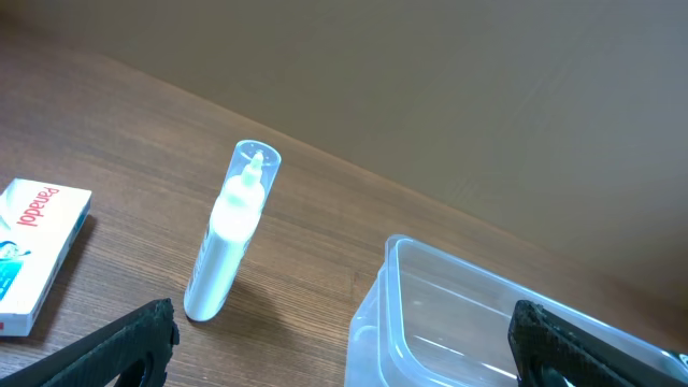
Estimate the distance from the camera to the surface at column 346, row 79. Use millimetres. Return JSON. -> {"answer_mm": 546}
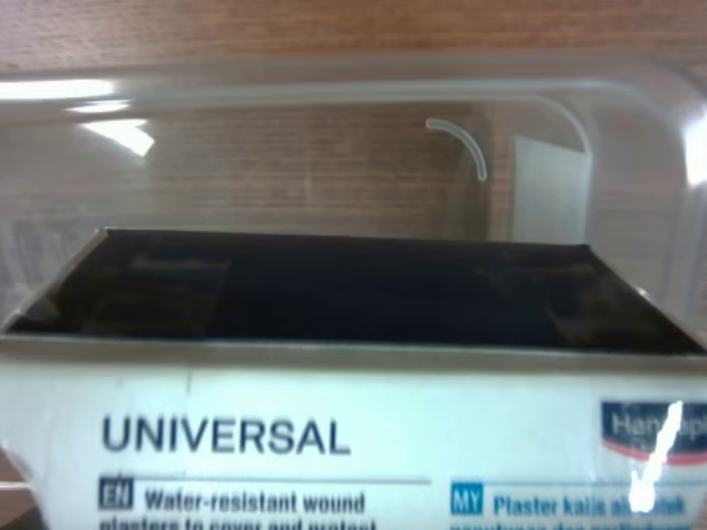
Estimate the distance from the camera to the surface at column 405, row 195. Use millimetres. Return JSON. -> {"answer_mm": 189}
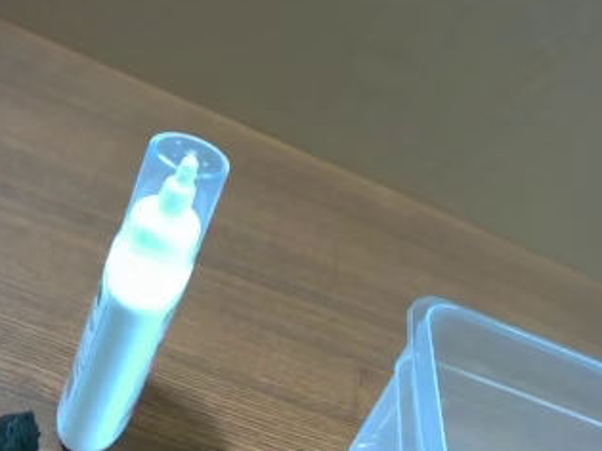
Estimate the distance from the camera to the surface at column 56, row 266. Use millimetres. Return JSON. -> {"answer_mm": 352}
